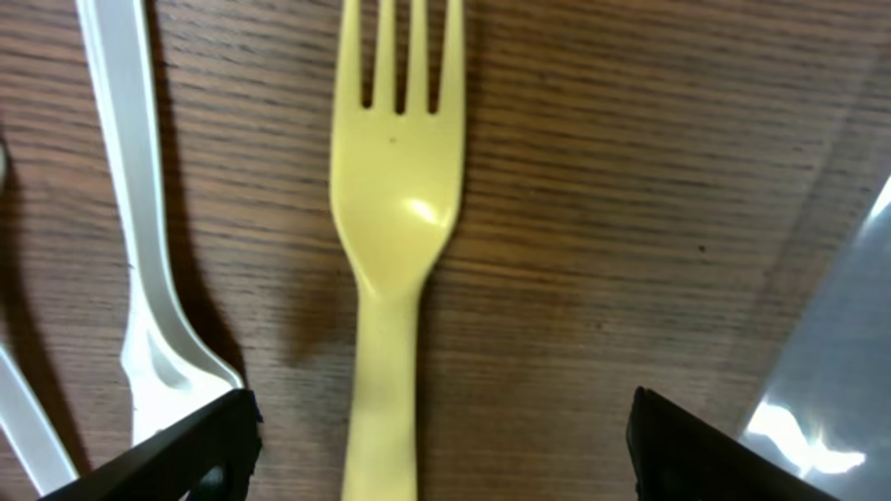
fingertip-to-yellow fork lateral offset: 0.8 cm left
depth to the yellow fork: 8.7 cm
